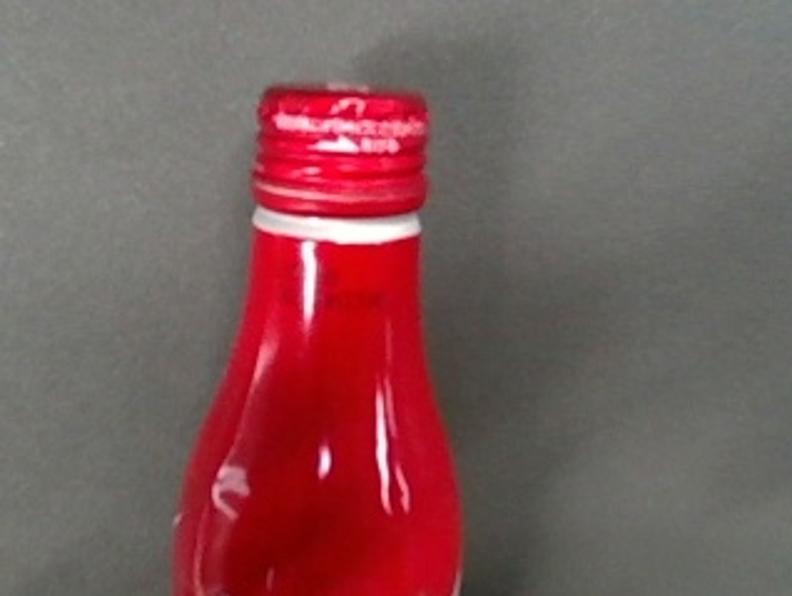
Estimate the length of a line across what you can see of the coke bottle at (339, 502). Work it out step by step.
Real span: about 4.5 cm
Edge pixels: (183, 501), (459, 504)
Span in the image = sqrt((459 - 183)^2 + (504 - 501)^2) = 276 px
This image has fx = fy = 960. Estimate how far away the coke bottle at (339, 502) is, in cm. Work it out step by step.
Distance = focal length * real span / span in the image = 960 * 4.5 / 276 = 15.7 cm
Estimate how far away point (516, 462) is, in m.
0.193
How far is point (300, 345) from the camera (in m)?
0.144
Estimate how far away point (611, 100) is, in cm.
17.3
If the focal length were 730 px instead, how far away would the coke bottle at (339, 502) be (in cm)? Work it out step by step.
Distance = focal length * real span / span in the image = 730 * 4.5 / 276 = 11.9 cm
